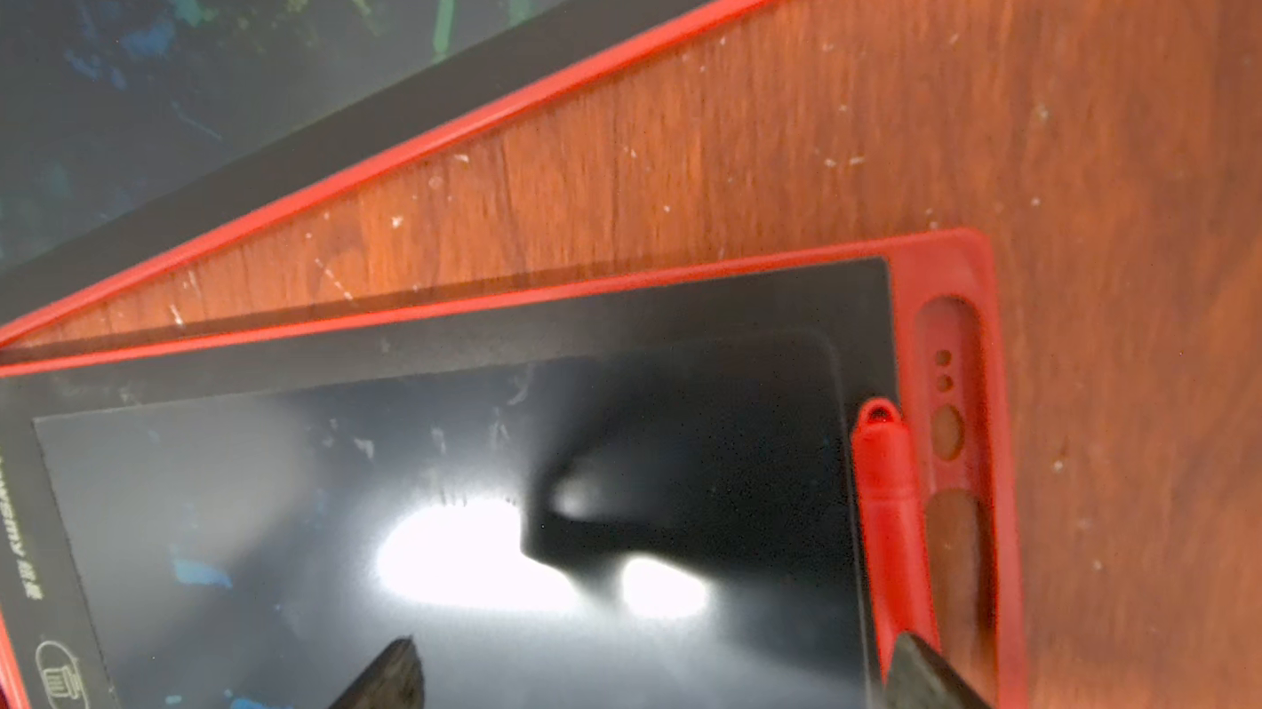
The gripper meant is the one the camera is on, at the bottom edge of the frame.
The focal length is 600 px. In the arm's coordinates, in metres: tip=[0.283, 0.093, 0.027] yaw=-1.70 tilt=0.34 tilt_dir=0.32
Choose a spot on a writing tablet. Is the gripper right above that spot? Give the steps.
Writing tablet: pixel (251, 502)
Going straight down, the gripper lands at: (682, 612)
Gap right in the image ≈ -0.090 m
Gap up in the image ≈ 0.013 m
Image right, in the arm's axes = (cos(yaw), sin(yaw)) = (cos(-1.70), sin(-1.70)) = (-0.129, -0.992)
Image up, in the arm's axes = (-sin(yaw), cos(yaw)) = (0.992, -0.129)
Move = gap right · image right + gap up · image up = -0.090 · (-0.129, -0.992) + 0.013 · (0.992, -0.129) = (0.025, 0.088) m
Goal = tip + move = (0.283, 0.093) + (0.025, 0.088) = (0.308, 0.181) m
Length of the move = √(0.025² + 0.088²) = 0.091 m
Lined up (within 0.02 m)? 0.091 ≥ 0.02, so no
